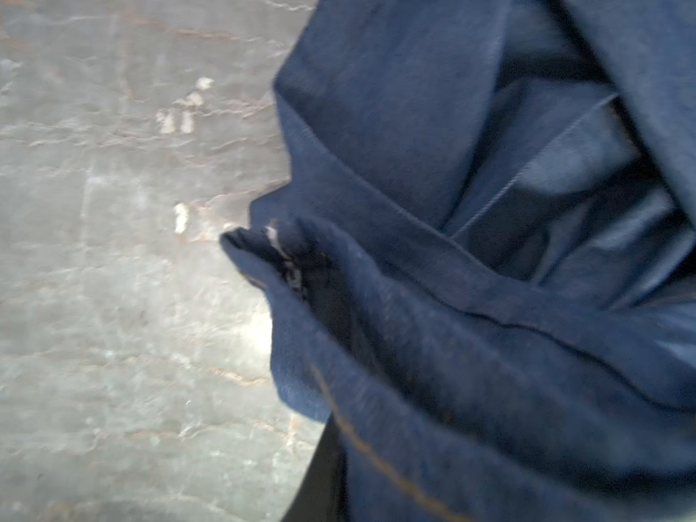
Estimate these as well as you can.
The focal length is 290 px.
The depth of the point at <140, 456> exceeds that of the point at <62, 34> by 48 mm.
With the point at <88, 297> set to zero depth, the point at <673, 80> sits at -76 mm.
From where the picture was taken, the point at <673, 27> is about 101 mm away.
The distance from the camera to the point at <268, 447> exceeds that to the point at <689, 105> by 97 mm.
